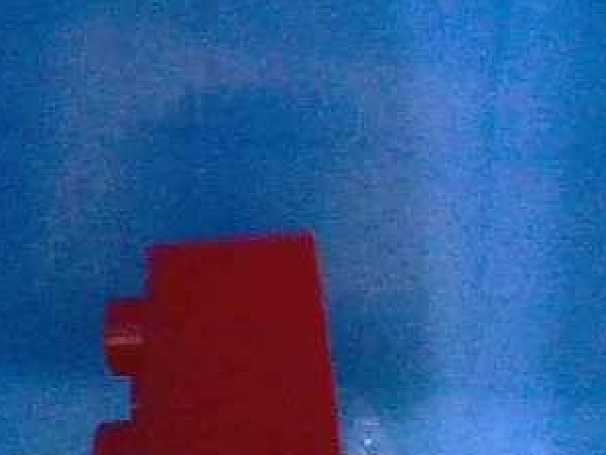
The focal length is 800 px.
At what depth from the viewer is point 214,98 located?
0.112 m

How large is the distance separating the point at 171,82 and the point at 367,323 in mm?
44

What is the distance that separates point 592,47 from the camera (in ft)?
0.381

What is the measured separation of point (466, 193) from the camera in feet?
0.382

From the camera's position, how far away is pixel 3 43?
108 mm

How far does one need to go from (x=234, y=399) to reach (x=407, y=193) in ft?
0.157

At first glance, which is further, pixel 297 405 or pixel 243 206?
pixel 243 206

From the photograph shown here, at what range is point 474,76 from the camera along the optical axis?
0.378 feet

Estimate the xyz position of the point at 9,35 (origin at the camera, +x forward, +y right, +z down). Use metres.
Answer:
(0.108, -0.042, -0.027)

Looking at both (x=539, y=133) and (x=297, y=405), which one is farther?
(x=539, y=133)

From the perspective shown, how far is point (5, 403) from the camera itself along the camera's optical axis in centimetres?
11.3

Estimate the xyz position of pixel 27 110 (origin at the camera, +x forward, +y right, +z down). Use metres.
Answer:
(0.109, -0.039, -0.017)

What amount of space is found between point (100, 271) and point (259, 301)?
3.7 centimetres

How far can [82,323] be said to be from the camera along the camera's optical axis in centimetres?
11.3

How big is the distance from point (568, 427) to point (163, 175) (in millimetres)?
68

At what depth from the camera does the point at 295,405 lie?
0.080 meters

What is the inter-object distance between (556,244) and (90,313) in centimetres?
6.7

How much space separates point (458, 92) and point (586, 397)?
0.155ft

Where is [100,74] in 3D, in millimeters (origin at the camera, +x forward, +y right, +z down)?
(110, -29, -22)

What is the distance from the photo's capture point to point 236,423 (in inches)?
3.07

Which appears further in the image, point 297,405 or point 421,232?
point 421,232
